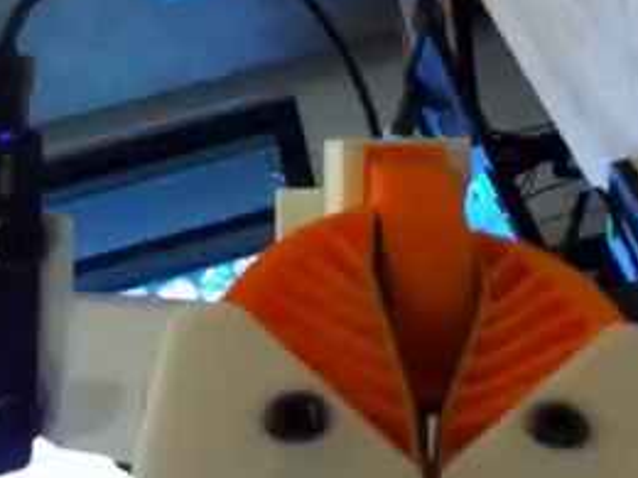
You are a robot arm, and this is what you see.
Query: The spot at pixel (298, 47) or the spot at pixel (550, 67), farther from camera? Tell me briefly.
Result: The spot at pixel (298, 47) lies farther out.
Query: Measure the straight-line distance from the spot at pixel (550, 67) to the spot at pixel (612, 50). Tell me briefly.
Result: Estimated: 0.14 metres.
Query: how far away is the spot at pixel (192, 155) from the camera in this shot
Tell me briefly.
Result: I'd estimate 3.73 metres.
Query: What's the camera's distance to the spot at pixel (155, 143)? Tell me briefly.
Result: That's 3.72 metres.
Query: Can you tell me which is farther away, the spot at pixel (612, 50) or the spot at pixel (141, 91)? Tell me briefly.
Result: The spot at pixel (141, 91) lies farther out.
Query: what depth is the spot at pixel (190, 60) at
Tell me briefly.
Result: The depth is 3.56 metres.
